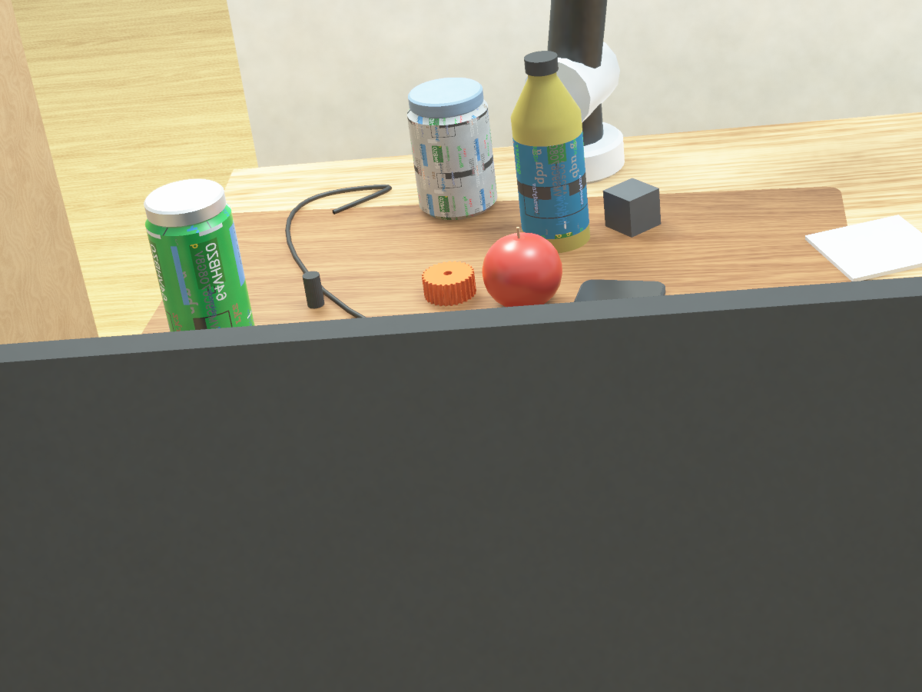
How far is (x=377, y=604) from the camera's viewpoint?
34.53 inches

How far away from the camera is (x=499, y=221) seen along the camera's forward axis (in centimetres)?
150.5

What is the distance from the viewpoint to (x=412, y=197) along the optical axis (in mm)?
1581

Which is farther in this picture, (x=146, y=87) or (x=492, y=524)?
(x=146, y=87)

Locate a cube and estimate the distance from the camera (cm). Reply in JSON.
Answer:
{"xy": [631, 207], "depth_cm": 142.9}

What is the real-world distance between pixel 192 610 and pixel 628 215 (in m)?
0.69

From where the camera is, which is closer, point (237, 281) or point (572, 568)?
point (572, 568)

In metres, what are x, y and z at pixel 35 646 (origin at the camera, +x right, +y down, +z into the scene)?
(-0.251, 0.177, 0.905)

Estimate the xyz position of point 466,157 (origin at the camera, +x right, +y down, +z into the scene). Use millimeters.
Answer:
(6, -182, 1483)

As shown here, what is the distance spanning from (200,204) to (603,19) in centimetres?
47.8

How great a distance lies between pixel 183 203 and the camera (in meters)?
1.25

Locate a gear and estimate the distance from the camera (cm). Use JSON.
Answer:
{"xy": [449, 283], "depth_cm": 135.8}

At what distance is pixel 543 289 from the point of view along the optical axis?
131.2cm

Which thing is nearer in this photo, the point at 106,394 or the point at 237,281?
the point at 106,394

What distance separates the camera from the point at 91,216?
3199 millimetres

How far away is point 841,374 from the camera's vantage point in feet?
2.58

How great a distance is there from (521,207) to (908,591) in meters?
0.67

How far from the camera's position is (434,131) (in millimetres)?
1469

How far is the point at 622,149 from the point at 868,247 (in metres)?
0.31
